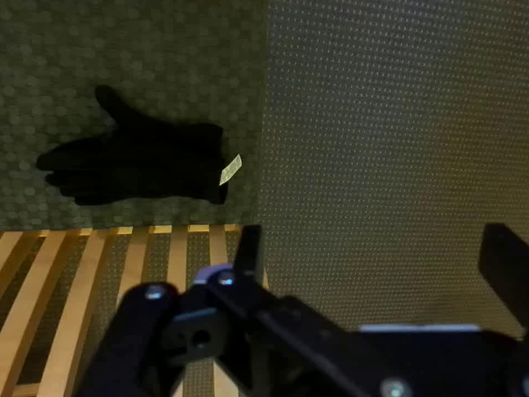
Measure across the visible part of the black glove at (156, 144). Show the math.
True span ≈ 22.3 cm
Endpoints: (59, 145), (220, 144)
Apparent span = √((220 − 59)² + (145 − 144)²) = 161 px
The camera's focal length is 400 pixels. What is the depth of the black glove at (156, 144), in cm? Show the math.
Depth = focal length × true span ÷ apparent span = 400 × 22.3 ÷ 161 = 55.4 cm
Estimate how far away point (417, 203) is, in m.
1.641
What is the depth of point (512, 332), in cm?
218.2
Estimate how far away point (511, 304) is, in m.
0.139
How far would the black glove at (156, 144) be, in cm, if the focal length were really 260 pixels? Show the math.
Depth = focal length × true span ÷ apparent span = 260 × 22.3 ÷ 161 = 36.0 cm
